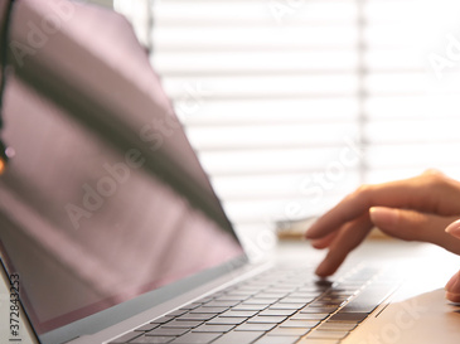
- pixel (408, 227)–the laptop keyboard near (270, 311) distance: 15.4 centimetres.
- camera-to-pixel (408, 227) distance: 64.2 centimetres.
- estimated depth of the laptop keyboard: 52.2 centimetres.
